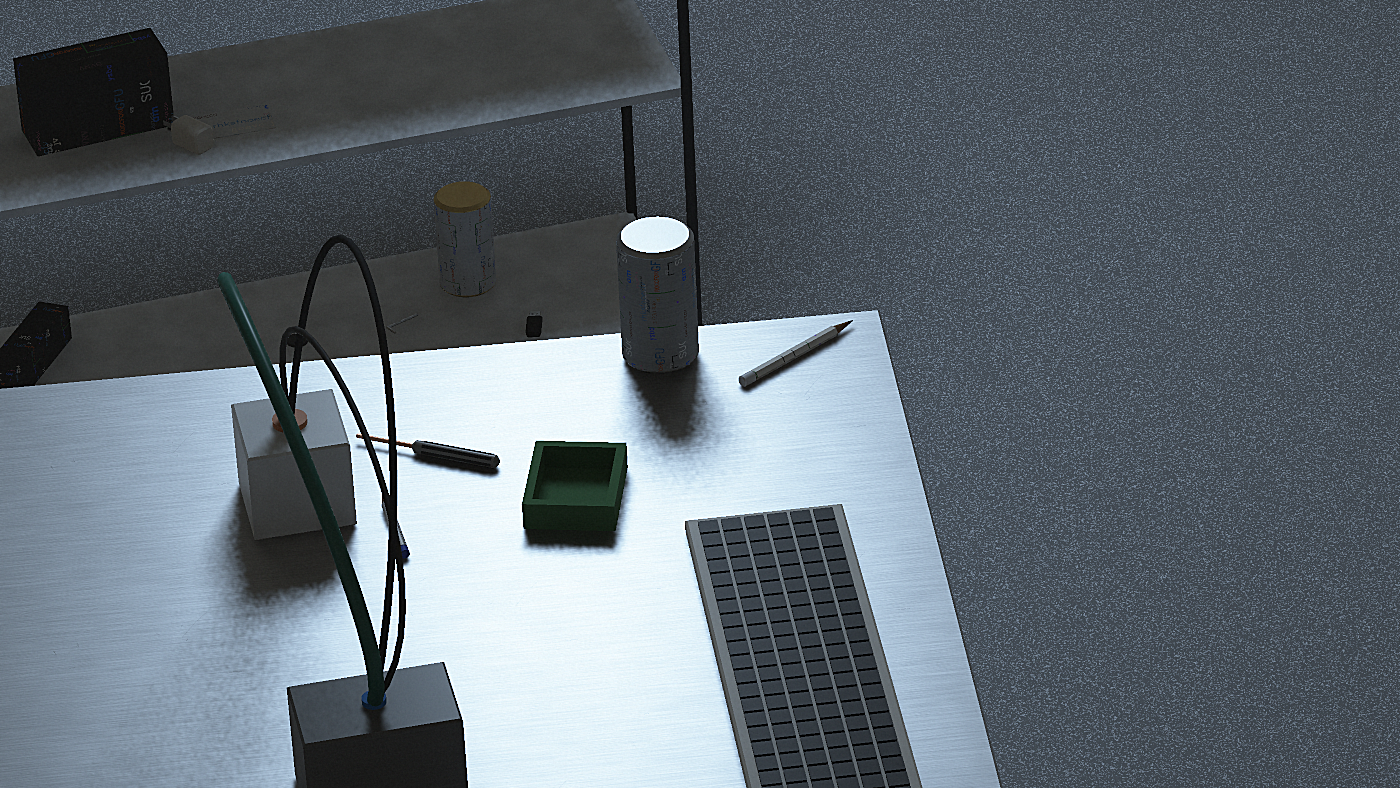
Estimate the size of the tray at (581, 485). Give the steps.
Real size ≈ 8.0 cm
Edges: (526, 484), (623, 487)
Size in pixels = sqrt((623 - 526)^2 + (487 - 484)^2) = 97 px
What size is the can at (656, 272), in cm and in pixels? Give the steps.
Real size ≈ 13.4 cm
Edges: (654, 217), (660, 373)
Size in pixels = sqrt((660 - 654)^2 + (373 - 217)^2) = 156 px
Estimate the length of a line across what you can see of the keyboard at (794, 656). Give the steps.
Real size ≈ 13.4 cm
Edges: (719, 674), (879, 636)
Size in pixels = sqrt((879 - 719)^2 + (674 - 636)^2) = 164 px
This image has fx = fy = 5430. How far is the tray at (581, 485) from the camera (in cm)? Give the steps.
Depth = focal length * real size / size in pixels = 5430 * 8.0 / 97 = 447.8 cm
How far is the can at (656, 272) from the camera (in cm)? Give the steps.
Depth = focal length * real size / size in pixels = 5430 * 13.4 / 156 = 466.4 cm
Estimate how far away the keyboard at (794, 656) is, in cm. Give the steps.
Depth = focal length * real size / size in pixels = 5430 * 13.4 / 164 = 443.7 cm
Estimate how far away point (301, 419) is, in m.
4.439
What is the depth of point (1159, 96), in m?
6.641
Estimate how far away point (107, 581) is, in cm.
440.6
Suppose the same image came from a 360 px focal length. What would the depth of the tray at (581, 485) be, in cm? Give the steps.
Depth = focal length * real size / size in pixels = 360 * 8.0 / 97 = 29.7 cm
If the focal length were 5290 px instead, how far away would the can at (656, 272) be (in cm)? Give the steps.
Depth = focal length * real size / size in pixels = 5290 * 13.4 / 156 = 454.4 cm
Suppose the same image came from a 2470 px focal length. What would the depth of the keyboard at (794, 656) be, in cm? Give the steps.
Depth = focal length * real size / size in pixels = 2470 * 13.4 / 164 = 201.8 cm
